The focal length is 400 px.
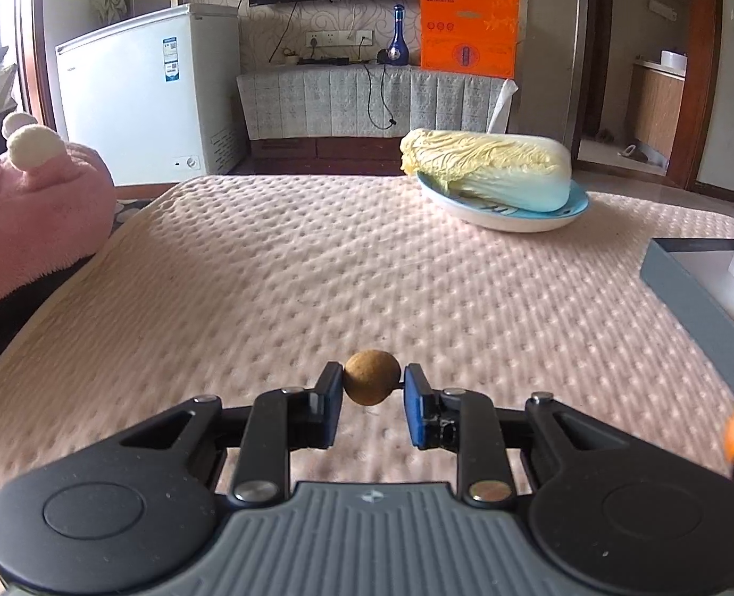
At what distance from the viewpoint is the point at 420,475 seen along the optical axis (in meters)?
0.186

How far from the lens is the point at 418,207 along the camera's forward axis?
43.5cm

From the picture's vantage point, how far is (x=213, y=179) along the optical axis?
1.700ft

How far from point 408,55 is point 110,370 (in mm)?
1932

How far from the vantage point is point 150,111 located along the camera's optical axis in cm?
143.7

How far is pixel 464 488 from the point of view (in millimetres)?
62

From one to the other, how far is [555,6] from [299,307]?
2.172 metres

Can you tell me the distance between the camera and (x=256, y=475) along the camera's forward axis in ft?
0.215

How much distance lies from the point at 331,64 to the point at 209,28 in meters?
0.649

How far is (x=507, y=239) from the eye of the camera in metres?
0.379

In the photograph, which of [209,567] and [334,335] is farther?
[334,335]

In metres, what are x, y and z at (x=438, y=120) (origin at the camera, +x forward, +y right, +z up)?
(1.592, 0.311, 0.774)

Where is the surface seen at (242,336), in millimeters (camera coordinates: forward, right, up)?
(269, -87, -27)

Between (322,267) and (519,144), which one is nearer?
(322,267)

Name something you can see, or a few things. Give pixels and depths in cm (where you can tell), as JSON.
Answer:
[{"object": "pink plush toy", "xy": [24, 212]}, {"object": "napa cabbage", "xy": [487, 167], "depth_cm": 39.3}, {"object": "small brown longan", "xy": [371, 378], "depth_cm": 14.4}, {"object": "plate", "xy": [503, 212]}, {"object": "white freezer", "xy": [147, 111], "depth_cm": 143.5}]

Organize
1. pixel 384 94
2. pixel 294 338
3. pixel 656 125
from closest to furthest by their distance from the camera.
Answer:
1. pixel 294 338
2. pixel 384 94
3. pixel 656 125

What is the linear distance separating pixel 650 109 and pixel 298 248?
11.328 feet

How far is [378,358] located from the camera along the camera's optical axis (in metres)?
0.149
